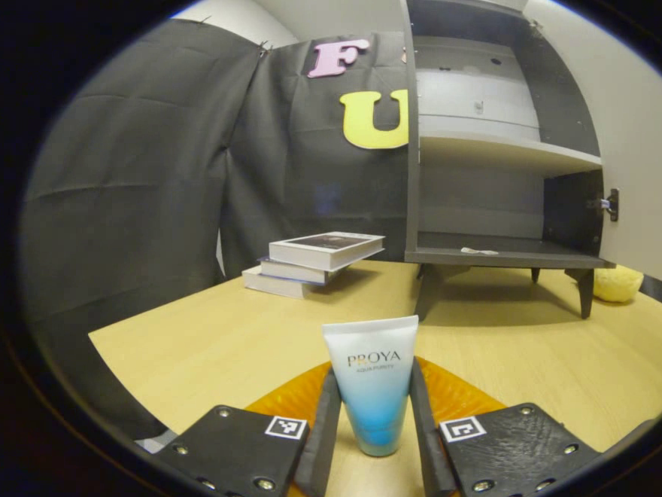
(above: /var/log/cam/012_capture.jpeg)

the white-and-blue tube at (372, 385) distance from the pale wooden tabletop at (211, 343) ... 13.4 in
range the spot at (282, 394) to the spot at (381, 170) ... 35.1 in
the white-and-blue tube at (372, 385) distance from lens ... 4.2 in
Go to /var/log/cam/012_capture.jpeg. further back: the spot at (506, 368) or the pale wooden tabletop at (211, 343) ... the pale wooden tabletop at (211, 343)
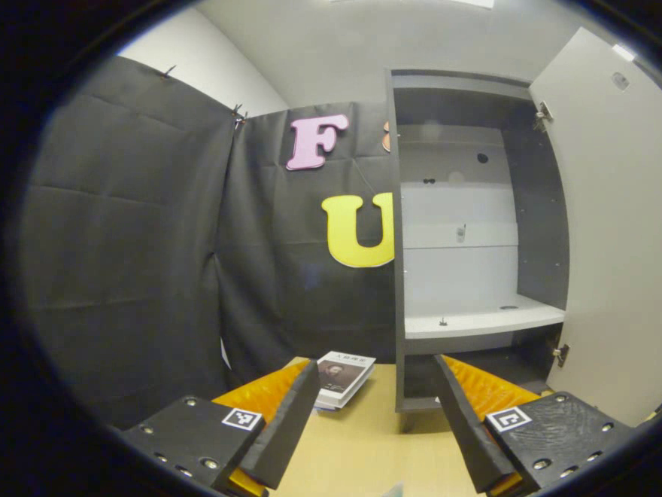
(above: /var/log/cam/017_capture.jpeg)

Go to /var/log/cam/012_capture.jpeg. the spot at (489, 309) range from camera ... 16.5 in
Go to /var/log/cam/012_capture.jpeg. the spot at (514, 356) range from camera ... 9.8 in
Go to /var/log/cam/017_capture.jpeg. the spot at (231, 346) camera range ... 42.5 in
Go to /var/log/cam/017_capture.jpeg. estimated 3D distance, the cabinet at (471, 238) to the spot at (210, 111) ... 57.1 in
